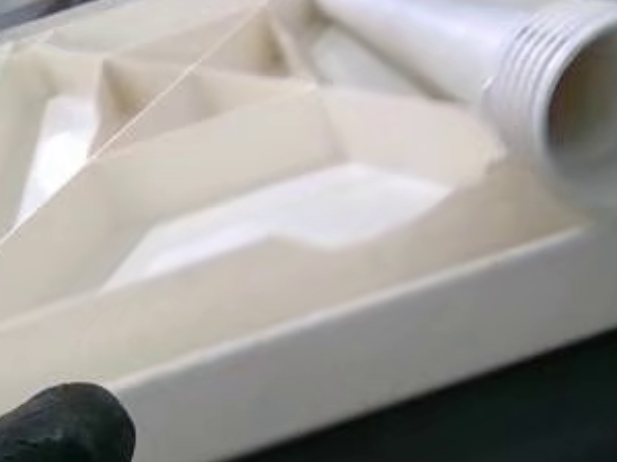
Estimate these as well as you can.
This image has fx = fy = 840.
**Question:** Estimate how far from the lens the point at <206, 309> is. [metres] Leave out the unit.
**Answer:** 0.236

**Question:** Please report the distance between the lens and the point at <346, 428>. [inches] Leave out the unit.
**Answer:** 8.8

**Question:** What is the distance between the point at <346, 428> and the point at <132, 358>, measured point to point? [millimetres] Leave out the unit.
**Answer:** 63

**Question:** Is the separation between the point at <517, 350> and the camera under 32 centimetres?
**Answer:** yes

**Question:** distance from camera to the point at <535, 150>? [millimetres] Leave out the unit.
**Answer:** 186

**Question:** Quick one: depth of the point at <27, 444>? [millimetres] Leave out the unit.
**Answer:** 79

